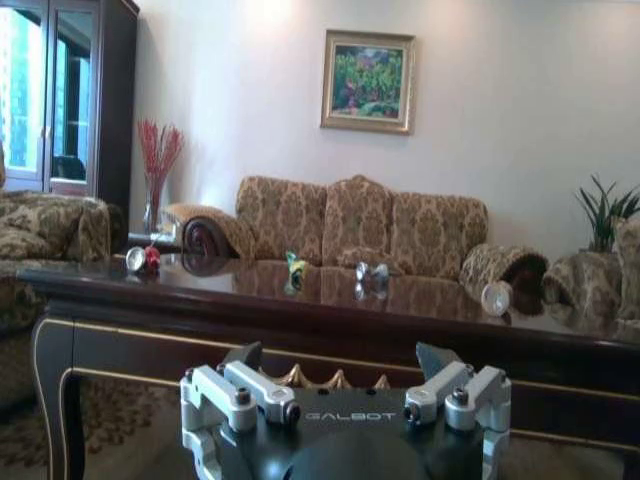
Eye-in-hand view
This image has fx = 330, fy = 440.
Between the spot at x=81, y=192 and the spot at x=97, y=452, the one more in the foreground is the spot at x=97, y=452.
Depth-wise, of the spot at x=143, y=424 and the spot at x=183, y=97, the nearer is the spot at x=143, y=424.
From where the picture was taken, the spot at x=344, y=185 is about 2.66 meters away.
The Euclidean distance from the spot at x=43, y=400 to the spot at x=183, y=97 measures 2.57 meters.
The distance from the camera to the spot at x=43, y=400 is 0.86 meters.
